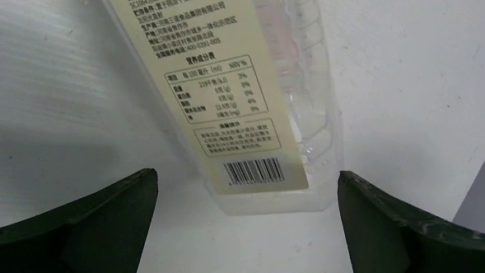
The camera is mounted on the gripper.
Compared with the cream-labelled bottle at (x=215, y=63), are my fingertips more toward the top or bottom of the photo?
bottom
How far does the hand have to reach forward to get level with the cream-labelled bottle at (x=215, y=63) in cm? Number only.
2.1
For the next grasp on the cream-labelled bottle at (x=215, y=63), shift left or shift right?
left
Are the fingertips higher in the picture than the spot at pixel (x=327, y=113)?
no
